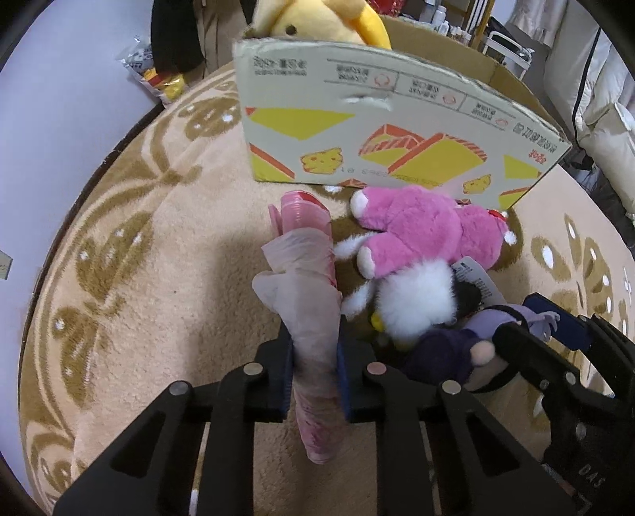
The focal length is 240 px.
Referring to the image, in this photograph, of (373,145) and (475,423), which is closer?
(475,423)

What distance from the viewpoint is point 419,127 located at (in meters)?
0.120

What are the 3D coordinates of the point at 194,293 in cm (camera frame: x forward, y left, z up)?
(15.0, 8.0, -2.3)

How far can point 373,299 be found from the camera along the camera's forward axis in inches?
6.12

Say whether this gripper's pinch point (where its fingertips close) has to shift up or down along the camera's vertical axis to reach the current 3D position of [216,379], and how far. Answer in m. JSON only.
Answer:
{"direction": "down", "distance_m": 0.039}

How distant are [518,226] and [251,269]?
0.261 meters

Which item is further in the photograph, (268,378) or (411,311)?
(411,311)

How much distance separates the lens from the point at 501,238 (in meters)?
0.136

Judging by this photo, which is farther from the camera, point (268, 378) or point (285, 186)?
point (285, 186)

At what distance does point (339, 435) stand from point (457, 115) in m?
0.181

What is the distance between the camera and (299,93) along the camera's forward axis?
0.106m

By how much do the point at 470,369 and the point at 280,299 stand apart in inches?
3.57

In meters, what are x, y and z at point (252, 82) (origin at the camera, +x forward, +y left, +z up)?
(0.098, 0.031, 0.090)

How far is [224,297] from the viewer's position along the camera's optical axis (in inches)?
5.92

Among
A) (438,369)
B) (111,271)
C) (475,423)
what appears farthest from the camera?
(111,271)

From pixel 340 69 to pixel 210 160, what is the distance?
148 mm

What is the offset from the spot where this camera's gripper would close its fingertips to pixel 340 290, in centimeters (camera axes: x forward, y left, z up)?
(2.6, -1.7, 1.5)

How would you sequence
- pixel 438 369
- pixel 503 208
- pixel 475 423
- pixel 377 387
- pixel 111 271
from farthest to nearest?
pixel 503 208
pixel 111 271
pixel 438 369
pixel 377 387
pixel 475 423

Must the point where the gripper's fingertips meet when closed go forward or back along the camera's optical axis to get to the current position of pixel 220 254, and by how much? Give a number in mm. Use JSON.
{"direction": "forward", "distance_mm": 30}

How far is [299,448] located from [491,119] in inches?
9.07

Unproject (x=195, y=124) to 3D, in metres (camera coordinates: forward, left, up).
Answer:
(0.229, 0.138, 0.157)

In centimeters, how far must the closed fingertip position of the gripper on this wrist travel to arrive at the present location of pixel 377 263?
5.0

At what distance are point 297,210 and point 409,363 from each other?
0.093m

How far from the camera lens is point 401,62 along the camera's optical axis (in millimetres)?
82

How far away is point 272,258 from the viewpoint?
112 mm

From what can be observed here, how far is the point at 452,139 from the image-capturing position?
0.405ft

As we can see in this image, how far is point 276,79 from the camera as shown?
0.319 ft
